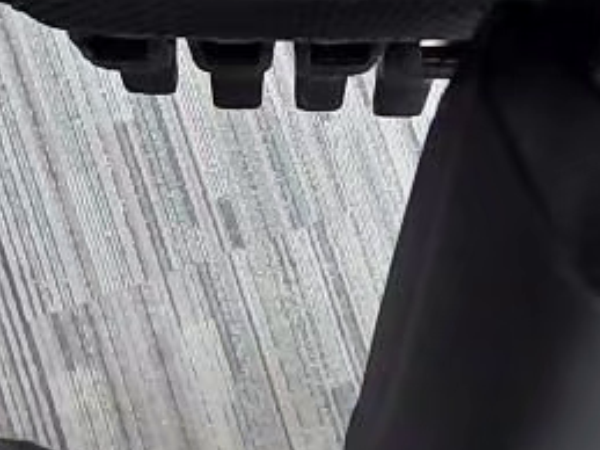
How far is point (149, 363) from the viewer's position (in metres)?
0.60

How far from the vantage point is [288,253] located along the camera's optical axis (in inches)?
25.37

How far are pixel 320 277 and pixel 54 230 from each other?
241 mm

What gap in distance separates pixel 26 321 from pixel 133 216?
0.384 feet

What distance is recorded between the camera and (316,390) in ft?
2.13

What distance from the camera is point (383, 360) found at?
0.07 m

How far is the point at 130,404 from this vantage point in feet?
1.94

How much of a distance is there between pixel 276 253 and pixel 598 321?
1.968ft

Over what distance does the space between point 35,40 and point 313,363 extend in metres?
0.38

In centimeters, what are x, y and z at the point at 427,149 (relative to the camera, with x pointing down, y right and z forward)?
(-0.8, 1.3, 7.0)

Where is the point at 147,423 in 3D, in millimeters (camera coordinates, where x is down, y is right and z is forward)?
(163, -128, 597)

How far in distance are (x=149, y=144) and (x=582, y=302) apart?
583 millimetres

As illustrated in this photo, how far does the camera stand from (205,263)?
2.021 ft

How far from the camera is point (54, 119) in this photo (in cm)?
57.3

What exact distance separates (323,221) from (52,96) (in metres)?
0.27

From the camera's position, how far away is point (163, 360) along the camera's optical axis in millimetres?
602

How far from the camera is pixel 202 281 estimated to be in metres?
0.62

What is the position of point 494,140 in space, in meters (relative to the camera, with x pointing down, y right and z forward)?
(-0.006, 0.014, 0.051)
